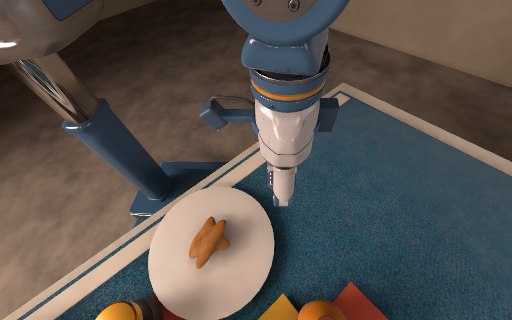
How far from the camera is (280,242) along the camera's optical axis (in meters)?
0.54

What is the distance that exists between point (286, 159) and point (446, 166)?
2.267 ft

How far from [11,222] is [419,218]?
248.3cm

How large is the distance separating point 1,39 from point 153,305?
64.1cm

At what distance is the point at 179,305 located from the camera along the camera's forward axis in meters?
0.46

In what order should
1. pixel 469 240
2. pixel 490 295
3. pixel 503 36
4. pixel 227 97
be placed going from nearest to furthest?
pixel 227 97, pixel 490 295, pixel 469 240, pixel 503 36

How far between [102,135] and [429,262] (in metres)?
1.10

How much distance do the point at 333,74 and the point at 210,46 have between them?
1.73m

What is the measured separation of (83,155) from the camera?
74.65 inches

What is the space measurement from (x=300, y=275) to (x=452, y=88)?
2.42 m

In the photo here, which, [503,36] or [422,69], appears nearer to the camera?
[503,36]

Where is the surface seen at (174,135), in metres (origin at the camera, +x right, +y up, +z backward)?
(-0.752, 0.226, -1.932)

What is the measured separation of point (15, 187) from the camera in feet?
5.75

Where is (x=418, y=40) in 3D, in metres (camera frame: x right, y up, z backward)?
(1.701, 1.251, -2.192)

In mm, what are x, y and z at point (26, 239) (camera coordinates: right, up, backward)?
(-1607, -557, -1466)

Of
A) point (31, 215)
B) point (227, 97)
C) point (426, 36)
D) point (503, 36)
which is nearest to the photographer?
point (227, 97)

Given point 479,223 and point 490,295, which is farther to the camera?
point 479,223

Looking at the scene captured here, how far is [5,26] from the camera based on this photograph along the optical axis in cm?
40.8

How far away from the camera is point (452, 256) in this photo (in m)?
0.48

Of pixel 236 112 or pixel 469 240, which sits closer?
pixel 236 112

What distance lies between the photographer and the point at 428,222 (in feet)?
1.74

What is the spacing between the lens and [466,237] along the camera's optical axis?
50.2 centimetres

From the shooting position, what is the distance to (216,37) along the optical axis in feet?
9.98
